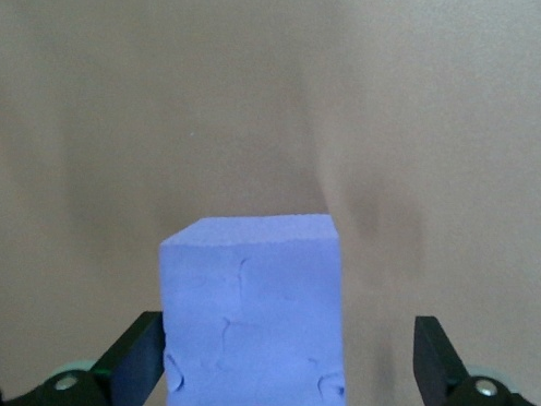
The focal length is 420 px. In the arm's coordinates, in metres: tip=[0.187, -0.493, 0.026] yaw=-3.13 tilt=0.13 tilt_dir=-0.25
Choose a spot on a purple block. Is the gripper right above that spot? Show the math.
Purple block: at (252, 284)
Spot straight below the gripper: (291, 337)
Offset right in the picture: about -0.006 m
Offset up in the picture: about 0.029 m
Picture right, in the arm's axes = (cos(yaw), sin(yaw)) = (cos(-3.13), sin(-3.13)) = (-1.000, -0.012)
Picture up, in the arm's axes = (-sin(yaw), cos(yaw)) = (0.012, -1.000)
Move = offset right * picture right + offset up * picture up = -0.006 * (-1.000, -0.012) + 0.029 * (0.012, -1.000) = (0.006, -0.029) m
Goal = tip + move = (0.187, -0.493) + (0.006, -0.029) = (0.193, -0.522) m
Distance to move = sqrt(0.006^2 + (-0.029)^2) = 0.030 m
Lined up (within 0.02 m)? 0.030 >= 0.02, so no
